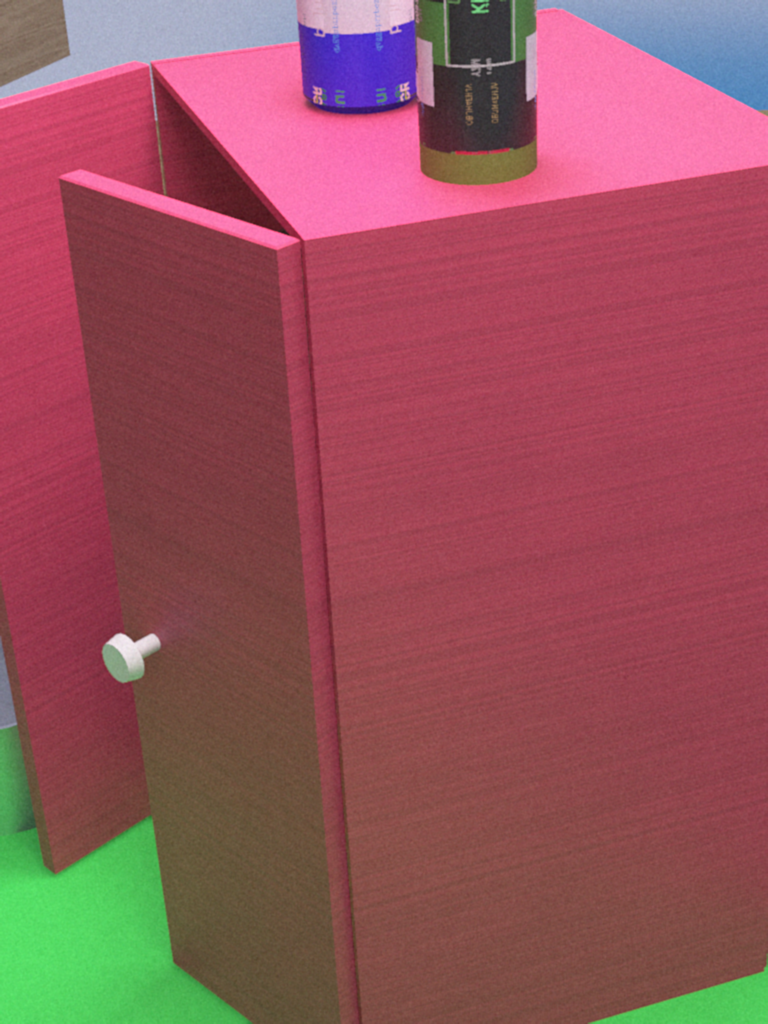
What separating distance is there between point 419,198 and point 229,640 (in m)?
0.26

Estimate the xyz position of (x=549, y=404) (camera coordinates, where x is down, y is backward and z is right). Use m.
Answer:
(-0.053, -0.845, 0.082)

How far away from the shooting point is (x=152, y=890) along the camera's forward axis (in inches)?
46.87

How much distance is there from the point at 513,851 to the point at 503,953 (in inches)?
3.00

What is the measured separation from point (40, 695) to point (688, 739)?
0.43m

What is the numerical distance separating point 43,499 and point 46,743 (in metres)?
0.18

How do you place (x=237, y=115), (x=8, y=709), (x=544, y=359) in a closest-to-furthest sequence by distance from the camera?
(x=544, y=359) < (x=237, y=115) < (x=8, y=709)

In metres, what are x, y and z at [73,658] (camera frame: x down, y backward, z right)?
(0.098, -1.152, -0.209)

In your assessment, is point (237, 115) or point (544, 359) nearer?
point (544, 359)

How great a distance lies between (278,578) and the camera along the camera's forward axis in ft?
2.82

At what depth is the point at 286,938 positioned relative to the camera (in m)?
1.00

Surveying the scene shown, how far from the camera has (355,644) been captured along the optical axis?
0.88 metres

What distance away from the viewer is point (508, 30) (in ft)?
2.58

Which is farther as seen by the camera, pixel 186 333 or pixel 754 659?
pixel 754 659

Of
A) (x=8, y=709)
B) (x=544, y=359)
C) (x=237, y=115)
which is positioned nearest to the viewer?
(x=544, y=359)

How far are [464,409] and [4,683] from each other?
26.45 inches

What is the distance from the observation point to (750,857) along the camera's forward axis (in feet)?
3.42

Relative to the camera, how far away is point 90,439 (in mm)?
1102

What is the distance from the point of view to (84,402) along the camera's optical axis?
1.09 meters

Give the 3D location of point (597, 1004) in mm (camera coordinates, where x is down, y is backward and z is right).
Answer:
(304, -1060, 132)

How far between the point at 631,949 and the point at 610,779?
5.40 inches

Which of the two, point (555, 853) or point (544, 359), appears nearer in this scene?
point (544, 359)

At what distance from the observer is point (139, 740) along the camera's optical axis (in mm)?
1224
